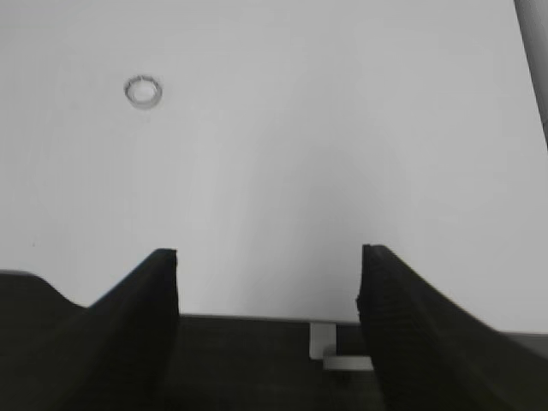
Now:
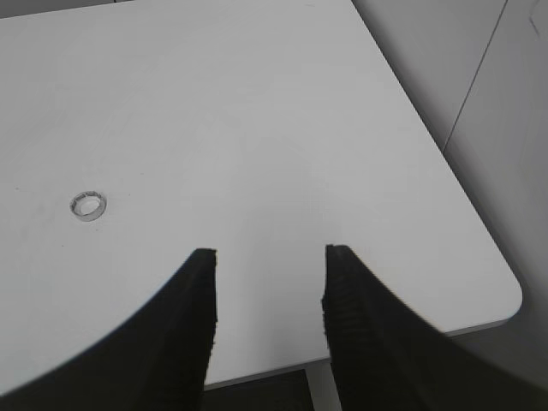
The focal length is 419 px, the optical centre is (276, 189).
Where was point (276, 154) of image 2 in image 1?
[355, 85]
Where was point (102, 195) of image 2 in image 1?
[158, 83]
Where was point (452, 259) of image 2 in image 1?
[515, 256]
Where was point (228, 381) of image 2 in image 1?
[249, 313]
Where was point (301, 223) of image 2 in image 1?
[362, 173]
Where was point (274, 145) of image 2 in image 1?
[355, 73]
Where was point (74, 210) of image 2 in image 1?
[127, 92]
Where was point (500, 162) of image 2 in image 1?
out of view
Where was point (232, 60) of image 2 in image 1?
out of view
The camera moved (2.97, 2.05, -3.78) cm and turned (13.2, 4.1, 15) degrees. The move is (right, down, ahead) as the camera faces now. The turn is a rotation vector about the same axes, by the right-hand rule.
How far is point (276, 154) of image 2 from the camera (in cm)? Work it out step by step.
Same point in image 1: (355, 85)
Lens distortion: small
With the camera's turn undone = (355, 85) rotated by (-13.2, -4.1, -15) degrees = (306, 171)
Shift in x = 306 - 276 = 30 px
Pixels from centre = 306 - 276 = 30 px
Depth = (focal length * move right - pixels from centre * move ahead) / shift = (419 * 2.97 - 30 * (-3.78)) / 30 = (1244.43 - (-113.4)) / 30 = 1357.83 / 30 = 45.3 cm
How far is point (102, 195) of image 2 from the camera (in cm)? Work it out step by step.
Same point in image 1: (158, 83)
Lens distortion: small
With the camera's turn undone = (158, 83) rotated by (-13.2, -4.1, -15) degrees = (117, 217)
Shift in y = 217 - 195 = 22 px
Pixels from centre = 217 - 189 = 28 px
Depth = (focal length * move down - pixels from centre * move ahead) / shift = (419 * 2.05 - 28 * (-3.78)) / 22 = (858.95 - (-105.84)) / 22 = 964.79 / 22 = 43.9 cm
